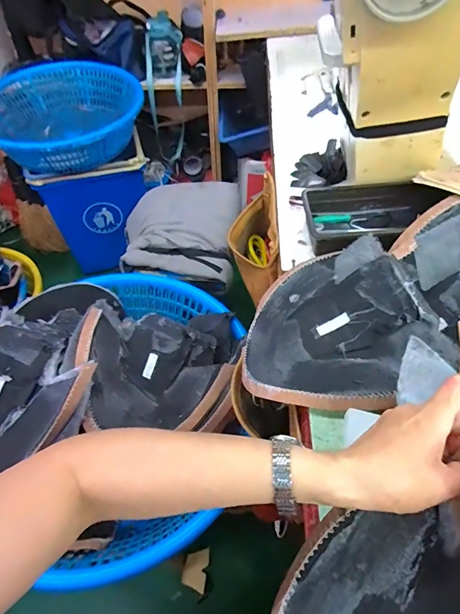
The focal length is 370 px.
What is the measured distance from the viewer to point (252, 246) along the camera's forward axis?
84.0 centimetres

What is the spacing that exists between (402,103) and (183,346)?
0.481 metres

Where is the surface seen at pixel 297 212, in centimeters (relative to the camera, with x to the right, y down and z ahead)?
(12.4, -17.2, 68.6)

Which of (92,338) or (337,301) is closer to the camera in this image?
(337,301)

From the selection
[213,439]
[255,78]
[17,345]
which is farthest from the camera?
[255,78]

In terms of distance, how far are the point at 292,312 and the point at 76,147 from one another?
0.965 meters

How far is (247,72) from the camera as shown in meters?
1.346

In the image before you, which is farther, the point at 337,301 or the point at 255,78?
the point at 255,78

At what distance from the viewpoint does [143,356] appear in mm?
592

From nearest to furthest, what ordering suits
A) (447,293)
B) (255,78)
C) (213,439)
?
(213,439) < (447,293) < (255,78)

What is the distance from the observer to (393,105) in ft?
1.715

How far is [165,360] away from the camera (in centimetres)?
60.5

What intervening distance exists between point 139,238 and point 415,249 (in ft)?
2.302

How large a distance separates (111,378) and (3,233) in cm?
171.8

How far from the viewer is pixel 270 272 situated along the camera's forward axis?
65.4 cm

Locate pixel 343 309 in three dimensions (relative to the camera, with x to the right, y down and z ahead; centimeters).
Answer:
(14.4, 0.4, 47.3)

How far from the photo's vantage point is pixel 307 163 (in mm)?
762

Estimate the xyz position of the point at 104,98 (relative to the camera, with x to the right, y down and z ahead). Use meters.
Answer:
(-0.469, -0.781, 1.415)

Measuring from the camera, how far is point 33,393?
0.497 metres

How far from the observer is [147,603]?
908 mm

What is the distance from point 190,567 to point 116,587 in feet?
0.640
